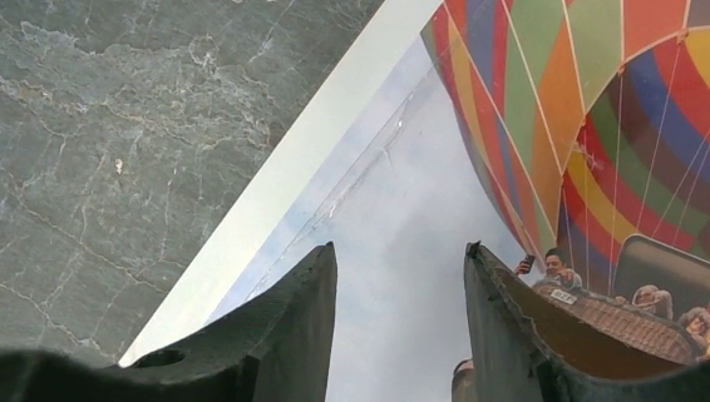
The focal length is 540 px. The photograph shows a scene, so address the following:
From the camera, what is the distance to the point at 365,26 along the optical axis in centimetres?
19.9

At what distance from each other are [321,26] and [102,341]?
144 mm

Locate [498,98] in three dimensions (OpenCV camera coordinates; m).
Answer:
(0.053, -0.038, 0.194)

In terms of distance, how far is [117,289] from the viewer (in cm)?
21.2

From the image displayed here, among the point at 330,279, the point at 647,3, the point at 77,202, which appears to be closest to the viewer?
the point at 330,279

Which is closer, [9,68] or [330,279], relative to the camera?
[330,279]

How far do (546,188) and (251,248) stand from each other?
0.111 m

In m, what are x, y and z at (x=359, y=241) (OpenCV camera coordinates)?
(0.002, 0.015, 0.201)

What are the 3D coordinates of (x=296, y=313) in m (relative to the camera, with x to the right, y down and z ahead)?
(-0.010, 0.020, 0.096)

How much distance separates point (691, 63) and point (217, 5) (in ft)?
0.577

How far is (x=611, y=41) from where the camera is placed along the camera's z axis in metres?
0.190

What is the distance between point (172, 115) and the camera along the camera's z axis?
0.205 meters

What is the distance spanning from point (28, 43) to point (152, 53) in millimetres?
44

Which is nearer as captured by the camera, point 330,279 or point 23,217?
point 330,279

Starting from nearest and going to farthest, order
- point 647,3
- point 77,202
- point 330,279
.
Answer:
1. point 330,279
2. point 647,3
3. point 77,202

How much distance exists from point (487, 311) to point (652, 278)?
135 millimetres

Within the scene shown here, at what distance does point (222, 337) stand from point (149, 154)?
0.455 feet

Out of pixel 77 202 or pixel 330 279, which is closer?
pixel 330 279

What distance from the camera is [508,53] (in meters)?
0.192

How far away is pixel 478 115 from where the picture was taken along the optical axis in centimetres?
19.5

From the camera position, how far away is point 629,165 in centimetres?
19.4

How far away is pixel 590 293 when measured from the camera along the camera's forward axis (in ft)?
0.654

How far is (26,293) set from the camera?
21.4 cm
